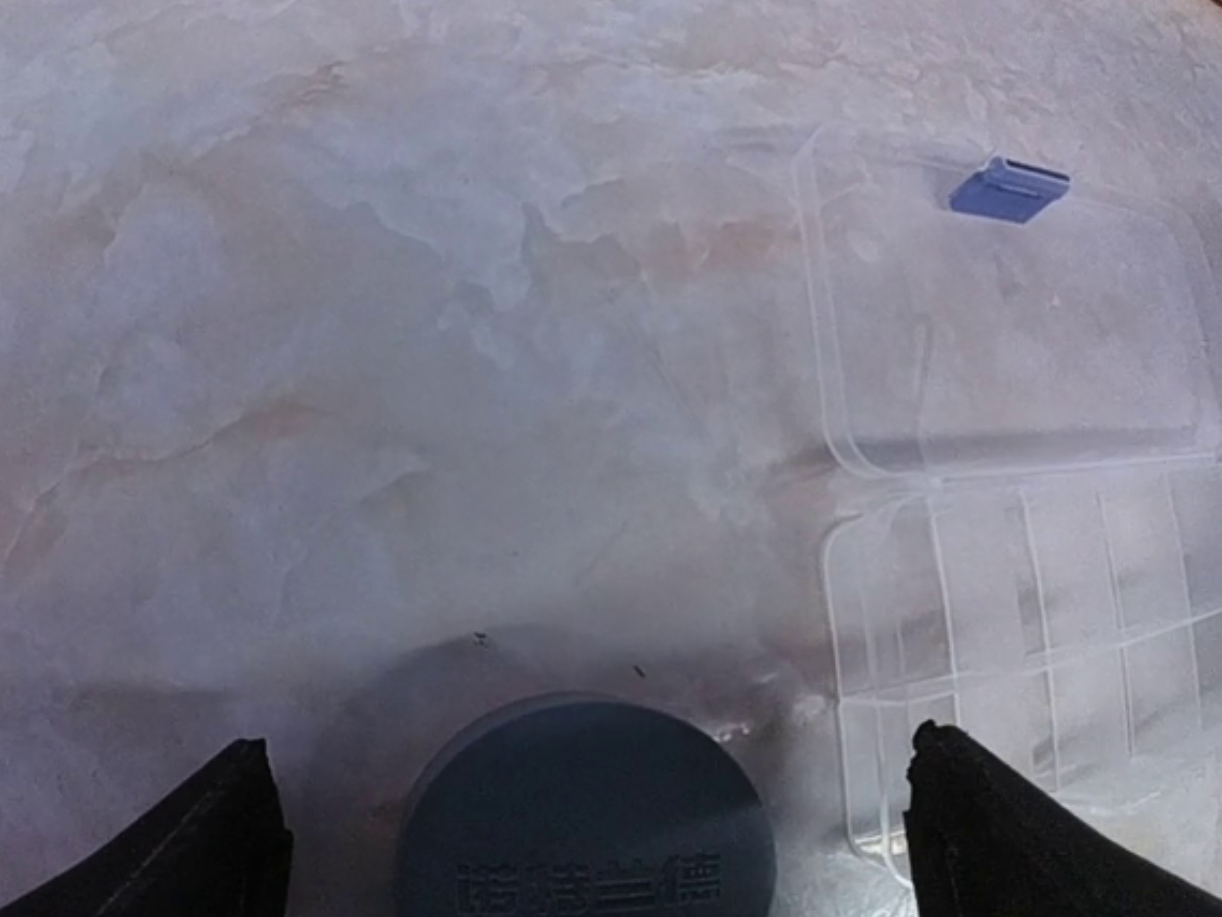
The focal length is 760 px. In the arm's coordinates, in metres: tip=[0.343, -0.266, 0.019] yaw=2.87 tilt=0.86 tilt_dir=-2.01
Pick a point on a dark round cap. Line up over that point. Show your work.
Dark round cap: pixel (578, 806)
Spot straight below the gripper: (593, 785)
Gap right in the picture ≈ -0.003 m
Gap up in the picture ≈ -0.003 m
Picture right, in the arm's axes = (cos(yaw), sin(yaw)) = (cos(2.87), sin(2.87)) = (-0.963, 0.268)
Picture up, in the arm's axes = (-sin(yaw), cos(yaw)) = (-0.268, -0.963)
Move = gap right · picture right + gap up · picture up = -0.003 · (-0.963, 0.268) + (-0.003) · (-0.268, -0.963) = (0.004, 0.002) m
Goal = tip + move = (0.343, -0.266) + (0.004, 0.002) = (0.347, -0.264) m
Length of the move = √(0.004² + 0.002²) = 0.004 m
Lined up before the move (within 0.02 m)? 0.004 < 0.02, so yes
